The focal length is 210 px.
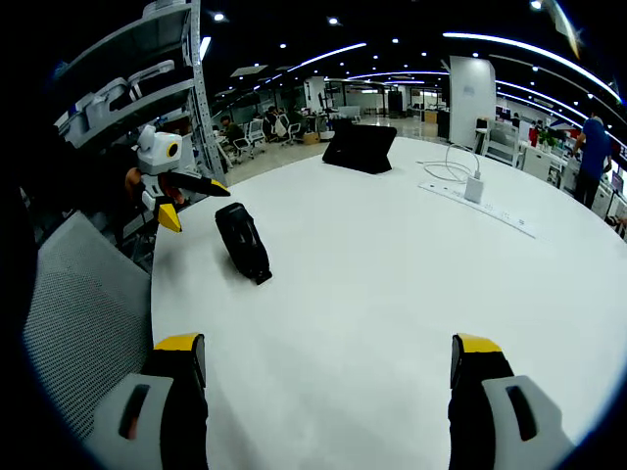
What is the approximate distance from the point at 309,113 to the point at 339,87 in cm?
155.6

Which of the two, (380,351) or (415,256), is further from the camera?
(415,256)

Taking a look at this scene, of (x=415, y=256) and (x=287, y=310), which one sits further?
(x=415, y=256)

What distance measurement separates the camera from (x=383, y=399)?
5.15 inches

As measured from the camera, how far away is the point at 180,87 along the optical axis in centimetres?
62.9

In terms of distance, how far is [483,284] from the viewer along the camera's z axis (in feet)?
0.664

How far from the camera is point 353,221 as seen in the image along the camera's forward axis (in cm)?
34.9

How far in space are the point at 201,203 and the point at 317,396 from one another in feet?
1.914

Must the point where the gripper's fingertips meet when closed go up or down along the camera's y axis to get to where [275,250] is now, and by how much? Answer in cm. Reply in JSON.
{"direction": "up", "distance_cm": 4.7}

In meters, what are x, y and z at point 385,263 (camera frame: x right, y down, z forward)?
(0.083, 0.031, 0.260)

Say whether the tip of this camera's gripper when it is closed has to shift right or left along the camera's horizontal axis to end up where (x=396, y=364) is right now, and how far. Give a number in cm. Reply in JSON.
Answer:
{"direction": "right", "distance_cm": 6.3}

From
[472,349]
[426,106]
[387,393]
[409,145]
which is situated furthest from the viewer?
[426,106]

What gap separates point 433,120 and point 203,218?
6.288 metres

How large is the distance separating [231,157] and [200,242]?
181.92 inches

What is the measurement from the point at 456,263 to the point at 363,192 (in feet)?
0.840

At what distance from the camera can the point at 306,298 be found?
0.231 meters

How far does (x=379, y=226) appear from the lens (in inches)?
12.89

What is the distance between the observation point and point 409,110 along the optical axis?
5010mm

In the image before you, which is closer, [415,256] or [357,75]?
[415,256]

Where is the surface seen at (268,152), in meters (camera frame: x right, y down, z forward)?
(-1.255, -2.106, 4.561)

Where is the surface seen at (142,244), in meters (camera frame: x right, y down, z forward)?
(-1.306, 0.030, 1.104)

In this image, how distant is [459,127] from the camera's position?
12.033 feet

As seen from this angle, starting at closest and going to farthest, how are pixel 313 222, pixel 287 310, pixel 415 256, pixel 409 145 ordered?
pixel 287 310 → pixel 415 256 → pixel 313 222 → pixel 409 145

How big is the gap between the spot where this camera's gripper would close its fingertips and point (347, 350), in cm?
6.7

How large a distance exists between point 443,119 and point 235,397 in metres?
6.048

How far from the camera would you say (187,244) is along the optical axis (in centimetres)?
36.0

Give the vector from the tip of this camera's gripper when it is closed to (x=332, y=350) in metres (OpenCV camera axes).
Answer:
(0.006, 0.042, 0.051)
